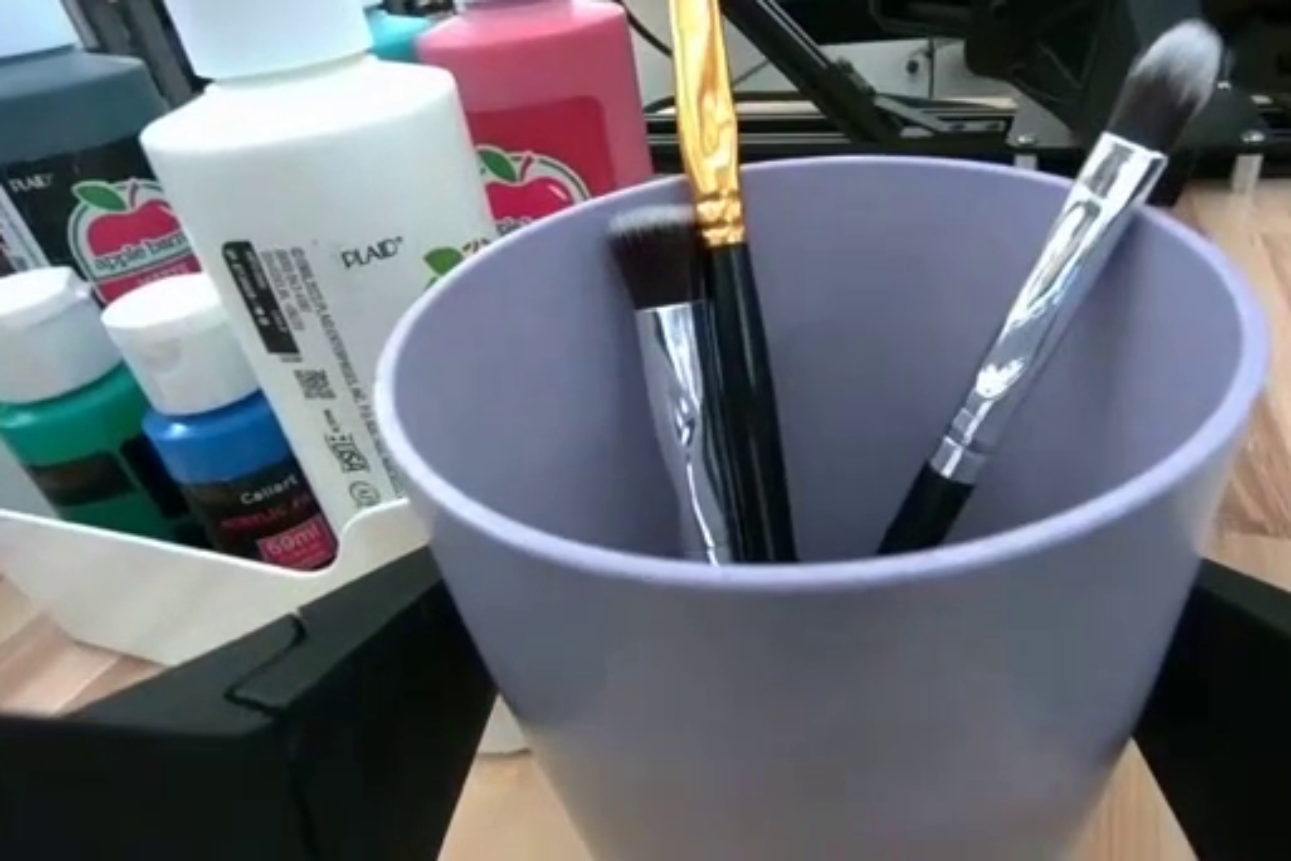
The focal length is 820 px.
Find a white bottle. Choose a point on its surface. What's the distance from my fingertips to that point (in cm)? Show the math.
Where the fingertips would meet: at (804, 554), depth: about 10.9 cm
White bottle: at (313, 159), depth: about 12.3 cm
Ahead = object depth - fingertip depth = 12.3 - 10.9 = 1.4 cm
Right of the fingertips: about -7.2 cm
Down from the fingertips: about -5.7 cm
Straight-line distance = sqrt(ahead^2 + right^2 + down^2) = sqrt(1.4^2 + (-7.2)^2 + (-5.7)^2) = 9.3 cm
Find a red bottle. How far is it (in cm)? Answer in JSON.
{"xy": [537, 56], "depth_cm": 17.3}
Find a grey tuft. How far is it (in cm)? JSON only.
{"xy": [1168, 84], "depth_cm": 8.3}
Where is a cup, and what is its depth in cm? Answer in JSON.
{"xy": [856, 708], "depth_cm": 5.7}
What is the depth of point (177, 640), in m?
0.20
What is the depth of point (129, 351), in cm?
16.4
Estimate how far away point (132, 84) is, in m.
0.21
